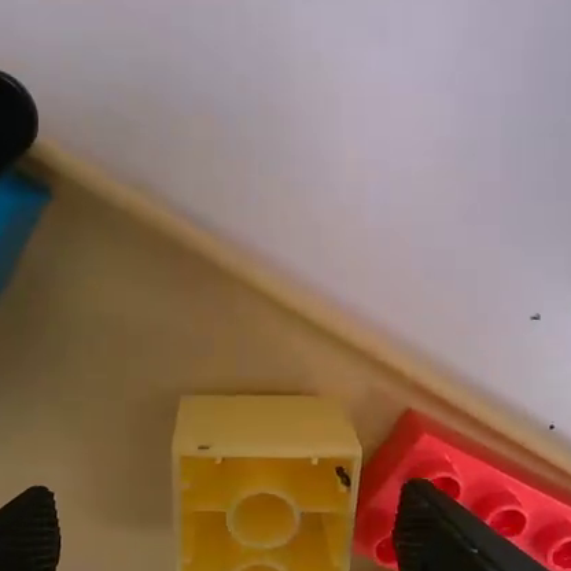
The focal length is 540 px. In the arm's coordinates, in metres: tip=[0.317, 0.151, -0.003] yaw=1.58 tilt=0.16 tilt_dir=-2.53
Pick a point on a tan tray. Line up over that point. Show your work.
Tan tray: at (98, 397)
Spot straight below the gripper: (228, 512)
Gap right in the picture ≈ -0.030 m
Gap up in the picture ≈ 0.010 m
Picture right, in the arm's axes = (cos(yaw), sin(yaw)) = (cos(1.58), sin(1.58)) = (-0.009, 1.000)
Picture up, in the arm's axes = (-sin(yaw), cos(yaw)) = (-1.000, -0.009)
Move = gap right * picture right + gap up * picture up = -0.030 * (-0.009, 1.000) + 0.010 * (-1.000, -0.009) = (-0.010, -0.030) m
New position = tip + move = (0.317, 0.151) + (-0.010, -0.030) = (0.307, 0.121) m
Length of the move = sqrt((-0.010)^2 + (-0.030)^2) = 0.032 m
Lined up before the move (within 0.02 m)? 0.032 >= 0.02, so no
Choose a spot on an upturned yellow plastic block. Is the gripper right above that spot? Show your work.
Upturned yellow plastic block: at (268, 426)
Spot straight below the gripper: (228, 512)
Gap right in the picture ≈ 0.006 m
Gap up in the picture ≈ 0.012 m
Picture right, in the arm's axes = (cos(yaw), sin(yaw)) = (cos(1.58), sin(1.58)) = (-0.009, 1.000)
Picture up, in the arm's axes = (-sin(yaw), cos(yaw)) = (-1.000, -0.009)
Move = gap right * picture right + gap up * picture up = 0.006 * (-0.009, 1.000) + 0.012 * (-1.000, -0.009) = (-0.012, 0.006) m
New position = tip + move = (0.317, 0.151) + (-0.012, 0.006) = (0.305, 0.157) m
Length of the move = sqrt((-0.012)^2 + 0.006^2) = 0.013 m
Lined up (within 0.02 m)? 0.013 < 0.02, so yes
